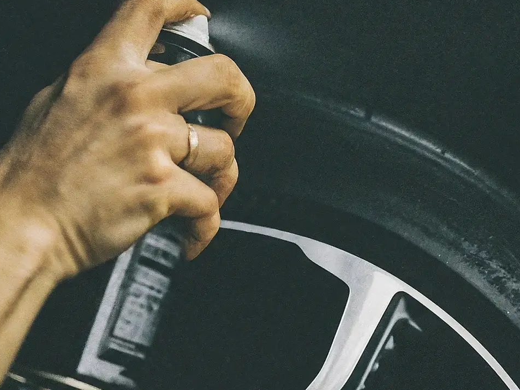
Q: From the camera, how far is point (374, 291)?
A: 59.1 cm
Q: From the camera, how far is the gold ring?
A: 50.0 cm
Q: From the camera, how far is the spray can nozzle @ (192, 30)?
A: 52.3 cm
